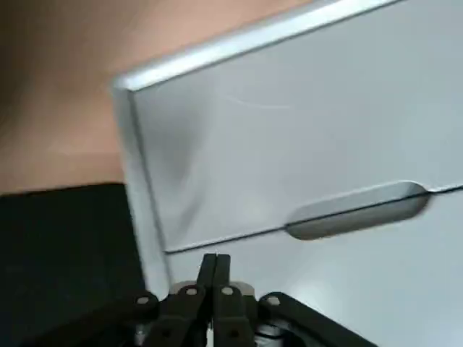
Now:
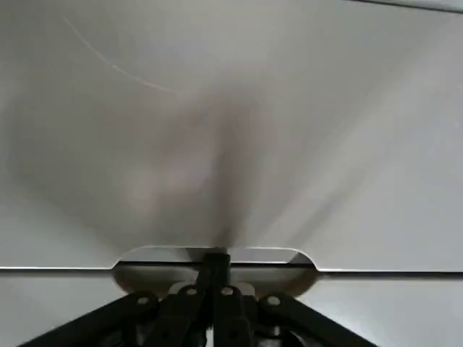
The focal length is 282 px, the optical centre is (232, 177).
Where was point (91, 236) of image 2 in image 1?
[261, 208]
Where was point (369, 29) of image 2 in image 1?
[402, 18]
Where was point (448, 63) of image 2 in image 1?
out of view
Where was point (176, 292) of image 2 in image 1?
on the gripper
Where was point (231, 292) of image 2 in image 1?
on the gripper
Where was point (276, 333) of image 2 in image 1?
on the gripper
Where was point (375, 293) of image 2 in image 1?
out of view
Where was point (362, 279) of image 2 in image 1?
out of view
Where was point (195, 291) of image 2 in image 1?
on the gripper
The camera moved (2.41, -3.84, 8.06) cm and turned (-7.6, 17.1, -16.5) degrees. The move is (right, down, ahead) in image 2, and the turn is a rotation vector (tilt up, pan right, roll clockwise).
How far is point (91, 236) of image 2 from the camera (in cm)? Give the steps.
In image 1: (261, 208)
Lens distortion: small
With the camera's turn undone = (261, 208) rotated by (7.6, -17.1, 16.5) degrees = (172, 166)
Parallax in x = 172 - 91 = 81 px
Pixels from centre = 172 - 232 = -60 px
Depth = (focal length * move right - pixels from centre * move ahead) / parallax = (282 * 2.41 - (-60) * 8.06) / 81 = (679.62 - (-483.6)) / 81 = 1163.22 / 81 = 14.4 cm
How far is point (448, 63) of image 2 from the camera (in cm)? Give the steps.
In image 1: out of view, so can't triangulate
Depth by eye ≈ 14.7 cm
